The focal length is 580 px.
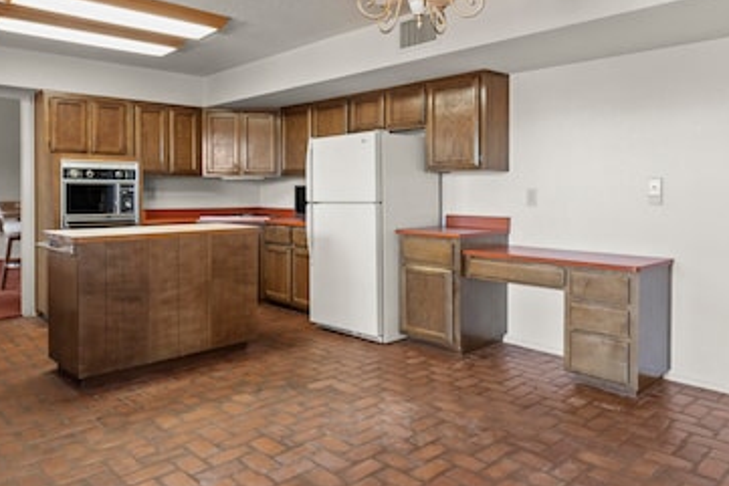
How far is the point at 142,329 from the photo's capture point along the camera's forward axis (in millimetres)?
3724

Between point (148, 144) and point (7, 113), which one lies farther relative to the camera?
point (7, 113)

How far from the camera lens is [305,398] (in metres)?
3.32

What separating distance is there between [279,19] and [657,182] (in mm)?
2741

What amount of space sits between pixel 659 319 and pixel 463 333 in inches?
49.5

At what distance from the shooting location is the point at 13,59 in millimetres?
4846

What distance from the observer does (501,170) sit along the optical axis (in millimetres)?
4306

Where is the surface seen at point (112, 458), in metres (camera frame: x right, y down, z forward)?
(-1.08, 0.92, 2.65)

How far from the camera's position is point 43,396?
342cm

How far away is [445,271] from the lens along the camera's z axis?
4.10 meters

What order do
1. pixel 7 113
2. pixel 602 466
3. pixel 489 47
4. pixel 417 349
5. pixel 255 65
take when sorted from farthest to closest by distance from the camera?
pixel 7 113 → pixel 255 65 → pixel 417 349 → pixel 489 47 → pixel 602 466

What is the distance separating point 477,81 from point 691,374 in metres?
2.35

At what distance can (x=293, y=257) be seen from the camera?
5511 millimetres

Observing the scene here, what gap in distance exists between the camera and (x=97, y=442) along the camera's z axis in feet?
9.22

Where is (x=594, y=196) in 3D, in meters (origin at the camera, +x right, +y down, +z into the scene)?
(1.56, -0.32, 3.85)

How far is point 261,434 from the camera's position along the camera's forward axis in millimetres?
2861

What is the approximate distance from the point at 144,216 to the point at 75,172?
0.94m

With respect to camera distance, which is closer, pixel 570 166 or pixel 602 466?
pixel 602 466

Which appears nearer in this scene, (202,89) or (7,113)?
(202,89)

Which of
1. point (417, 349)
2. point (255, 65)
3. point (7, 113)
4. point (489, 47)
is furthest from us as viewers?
point (7, 113)

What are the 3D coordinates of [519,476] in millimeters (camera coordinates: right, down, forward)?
(634, 935, 2403)

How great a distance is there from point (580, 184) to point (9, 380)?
383 centimetres

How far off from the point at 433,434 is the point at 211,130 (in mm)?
4243
